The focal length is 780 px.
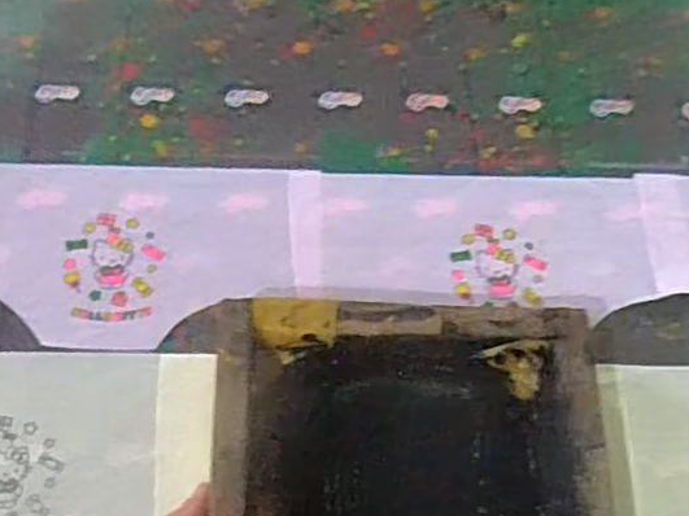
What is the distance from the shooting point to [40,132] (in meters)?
0.631

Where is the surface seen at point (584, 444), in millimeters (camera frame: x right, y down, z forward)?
(151, 122, 510)

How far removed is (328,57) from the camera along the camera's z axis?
0.706 m

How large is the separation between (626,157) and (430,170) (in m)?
0.162

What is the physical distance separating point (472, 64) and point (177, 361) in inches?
14.54

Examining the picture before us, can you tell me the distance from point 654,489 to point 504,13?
16.90 inches

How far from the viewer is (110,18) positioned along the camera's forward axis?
0.698 m

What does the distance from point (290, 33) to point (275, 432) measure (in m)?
0.361

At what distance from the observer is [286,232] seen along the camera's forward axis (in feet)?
1.994

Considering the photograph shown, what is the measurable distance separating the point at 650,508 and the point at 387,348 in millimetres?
209

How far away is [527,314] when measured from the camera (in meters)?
0.553

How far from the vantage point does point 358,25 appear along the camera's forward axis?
0.724 meters

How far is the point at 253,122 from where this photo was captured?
2.179ft

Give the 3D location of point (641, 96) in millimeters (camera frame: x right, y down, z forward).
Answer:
(243, -127, 730)

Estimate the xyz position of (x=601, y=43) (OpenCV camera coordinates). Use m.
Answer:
(0.215, -0.177, 0.756)

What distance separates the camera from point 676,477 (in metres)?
0.561

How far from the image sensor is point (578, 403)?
52.2cm
